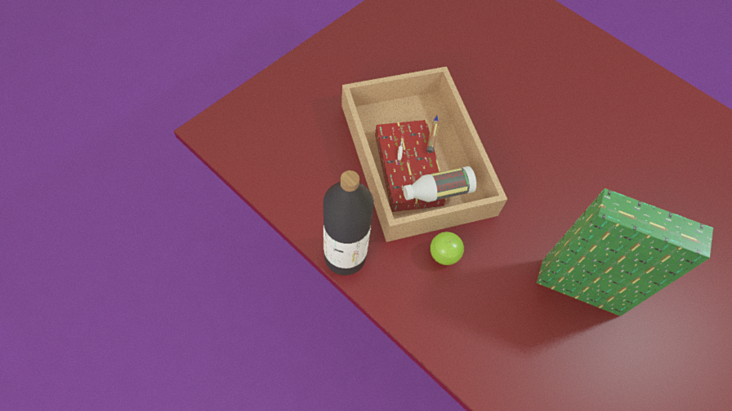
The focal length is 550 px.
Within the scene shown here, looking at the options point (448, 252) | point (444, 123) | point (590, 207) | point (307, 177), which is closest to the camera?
point (590, 207)

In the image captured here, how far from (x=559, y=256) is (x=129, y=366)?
4.911ft

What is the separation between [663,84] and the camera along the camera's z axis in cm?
144.0

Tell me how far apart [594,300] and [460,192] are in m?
0.347

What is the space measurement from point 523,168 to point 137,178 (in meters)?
1.589

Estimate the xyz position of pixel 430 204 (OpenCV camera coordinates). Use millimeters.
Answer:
(142, -3, 1202)

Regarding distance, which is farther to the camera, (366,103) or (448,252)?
(366,103)

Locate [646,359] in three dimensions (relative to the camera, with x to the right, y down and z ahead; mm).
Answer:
(554, 304, 1083)

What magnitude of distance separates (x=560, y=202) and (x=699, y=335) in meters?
0.382

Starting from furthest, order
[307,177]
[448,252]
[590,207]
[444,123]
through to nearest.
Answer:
1. [444,123]
2. [307,177]
3. [448,252]
4. [590,207]

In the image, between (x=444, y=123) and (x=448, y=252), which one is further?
(x=444, y=123)

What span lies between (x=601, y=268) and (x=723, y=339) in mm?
349

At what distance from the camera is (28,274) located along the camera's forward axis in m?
1.994

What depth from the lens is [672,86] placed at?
1.440m

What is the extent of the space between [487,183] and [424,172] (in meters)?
0.140

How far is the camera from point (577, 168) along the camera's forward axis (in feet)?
4.248

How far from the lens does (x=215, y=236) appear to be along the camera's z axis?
210.9 centimetres

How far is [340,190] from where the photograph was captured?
2.951 ft

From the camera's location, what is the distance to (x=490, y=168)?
46.84 inches

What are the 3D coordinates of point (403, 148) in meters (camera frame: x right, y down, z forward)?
(0.086, -0.128, 1.238)

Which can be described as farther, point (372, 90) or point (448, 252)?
point (372, 90)

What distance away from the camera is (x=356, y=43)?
56.96 inches

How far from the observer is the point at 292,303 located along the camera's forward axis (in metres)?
1.999
